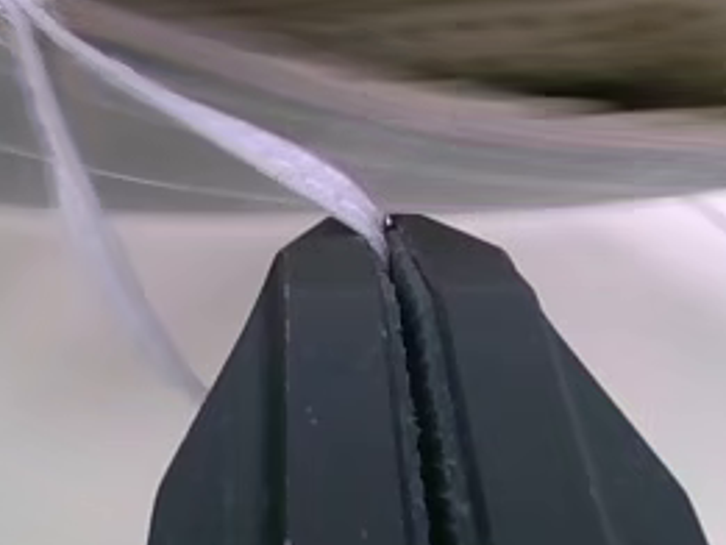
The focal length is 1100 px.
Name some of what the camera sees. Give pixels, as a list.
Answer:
- pale zipper pull cord (143, 87)

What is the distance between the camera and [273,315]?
7.7 centimetres

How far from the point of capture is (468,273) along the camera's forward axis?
82 mm

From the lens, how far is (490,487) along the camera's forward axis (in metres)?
0.065

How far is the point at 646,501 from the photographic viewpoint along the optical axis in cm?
6.7
